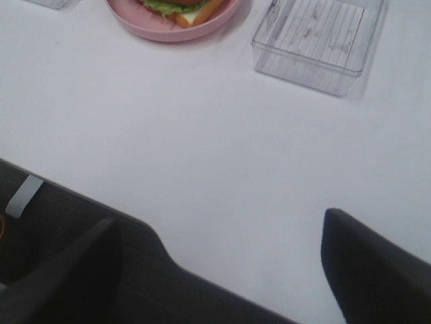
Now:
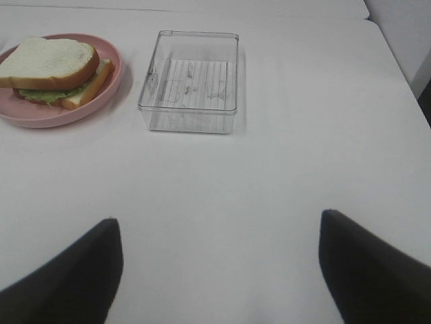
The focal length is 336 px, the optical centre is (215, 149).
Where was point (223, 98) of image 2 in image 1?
[346, 52]
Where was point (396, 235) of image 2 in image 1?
out of view
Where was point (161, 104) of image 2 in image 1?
[274, 43]
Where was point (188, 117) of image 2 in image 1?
[302, 66]
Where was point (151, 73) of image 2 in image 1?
[274, 5]
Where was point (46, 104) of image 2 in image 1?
[161, 15]
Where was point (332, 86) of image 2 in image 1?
out of view
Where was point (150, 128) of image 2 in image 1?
[256, 68]
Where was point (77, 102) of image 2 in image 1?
[190, 21]
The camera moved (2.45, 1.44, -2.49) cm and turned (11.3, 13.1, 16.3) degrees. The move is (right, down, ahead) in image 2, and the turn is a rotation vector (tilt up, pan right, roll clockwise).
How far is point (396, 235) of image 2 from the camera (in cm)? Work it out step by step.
Match in image 1: out of view, so can't triangulate
Depth ≈ 37.9 cm
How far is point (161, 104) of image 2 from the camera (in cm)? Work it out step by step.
Match in image 1: (274, 43)
Lens distortion: small
Corrected for the turn = (274, 43) rotated by (-11.3, -13.1, -16.3) degrees = (175, 111)
Parallax in x = 175 - 161 = 14 px
Pixels from centre = 175 - 215 = -40 px
Depth = (focal length · move right - pixels from centre · move ahead) / parallax = (336 · 2.45 - (-40) · (-2.49)) / 14 = (823.2 - 99.6) / 14 = 723.6 / 14 = 51.7 cm
